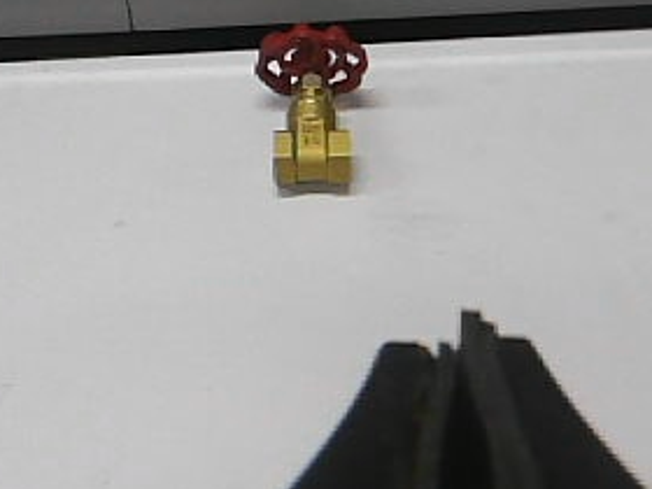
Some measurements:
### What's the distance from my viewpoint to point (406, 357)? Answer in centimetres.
11.8

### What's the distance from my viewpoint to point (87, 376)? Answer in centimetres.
45.0

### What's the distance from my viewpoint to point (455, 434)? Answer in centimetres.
11.5

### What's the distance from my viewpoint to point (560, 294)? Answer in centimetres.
46.7

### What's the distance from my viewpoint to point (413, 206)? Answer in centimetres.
50.4

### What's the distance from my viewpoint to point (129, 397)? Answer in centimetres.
44.3

